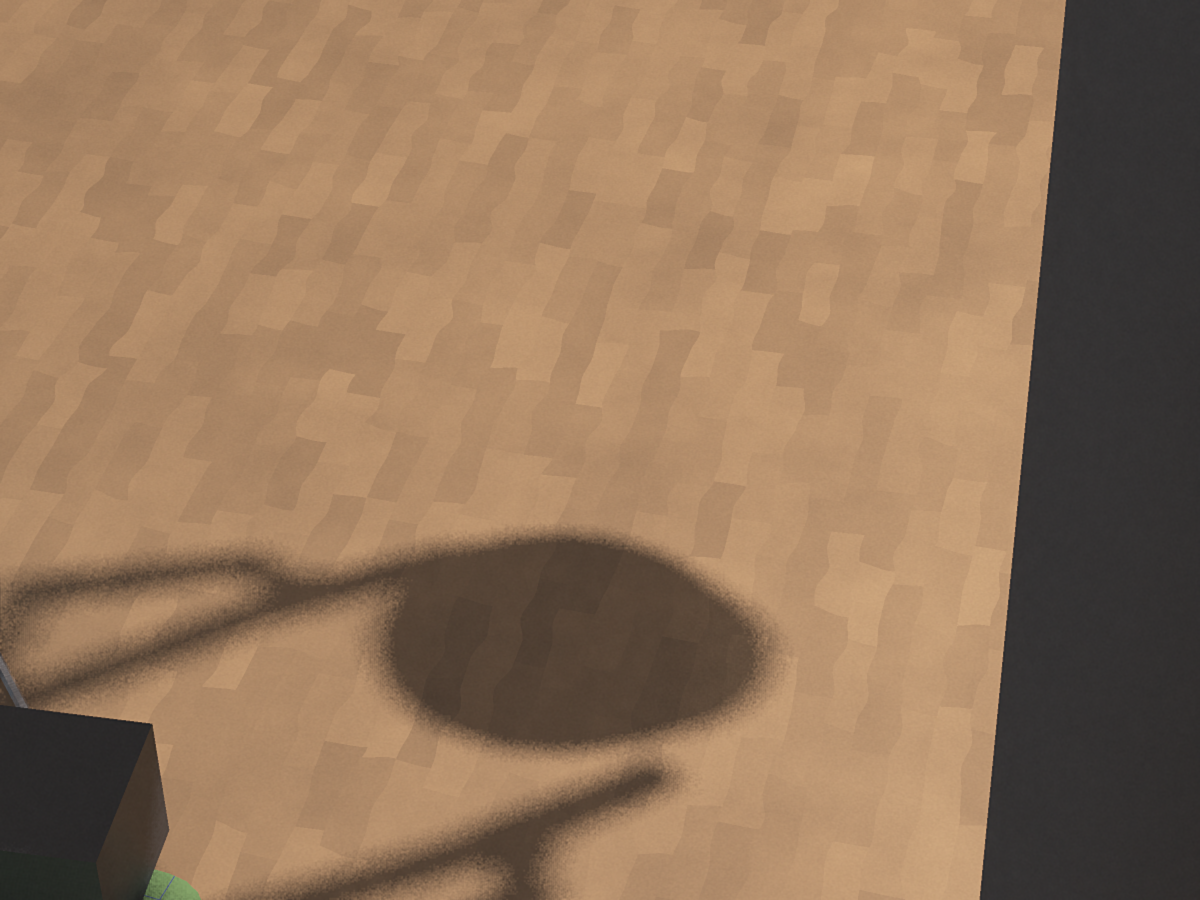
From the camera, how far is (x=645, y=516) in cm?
82.6

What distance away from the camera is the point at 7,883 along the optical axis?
678mm

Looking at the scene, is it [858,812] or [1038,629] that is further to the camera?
[858,812]

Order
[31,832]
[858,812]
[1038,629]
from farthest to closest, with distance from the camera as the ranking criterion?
[858,812], [31,832], [1038,629]

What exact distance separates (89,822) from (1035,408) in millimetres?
438

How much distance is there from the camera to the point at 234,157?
975mm

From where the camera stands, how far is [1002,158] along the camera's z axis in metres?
0.973

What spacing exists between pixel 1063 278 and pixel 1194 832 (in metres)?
0.080

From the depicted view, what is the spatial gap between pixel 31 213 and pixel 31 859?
1.114ft

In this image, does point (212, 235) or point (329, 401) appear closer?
point (329, 401)

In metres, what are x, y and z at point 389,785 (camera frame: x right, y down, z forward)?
(-0.058, 0.092, 0.742)

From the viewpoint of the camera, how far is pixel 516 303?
35.76 inches

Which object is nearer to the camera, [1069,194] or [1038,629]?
[1069,194]

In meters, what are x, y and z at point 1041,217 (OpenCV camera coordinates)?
(0.154, -0.081, 0.945)

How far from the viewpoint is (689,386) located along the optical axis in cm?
87.4

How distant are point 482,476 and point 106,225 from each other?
0.191m

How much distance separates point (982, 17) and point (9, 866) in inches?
21.55

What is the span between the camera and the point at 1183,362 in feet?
0.835

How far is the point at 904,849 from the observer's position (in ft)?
2.376

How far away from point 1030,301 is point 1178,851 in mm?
607

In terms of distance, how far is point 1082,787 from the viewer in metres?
0.313

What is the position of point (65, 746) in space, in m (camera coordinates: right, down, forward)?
(-0.138, 0.076, 0.696)

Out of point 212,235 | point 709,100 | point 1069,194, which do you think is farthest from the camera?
point 709,100
